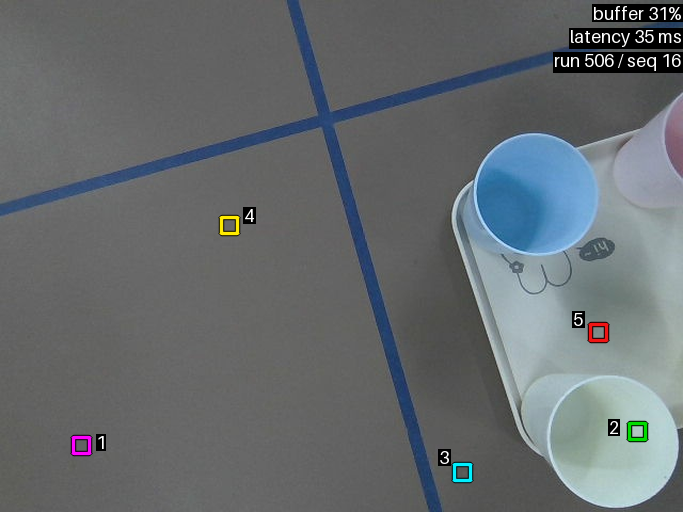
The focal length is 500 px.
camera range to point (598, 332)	38.0 cm
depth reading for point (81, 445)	38.5 cm
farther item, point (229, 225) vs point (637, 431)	Point (229, 225)
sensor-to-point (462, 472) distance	37.4 cm
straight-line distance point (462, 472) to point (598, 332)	14.9 cm
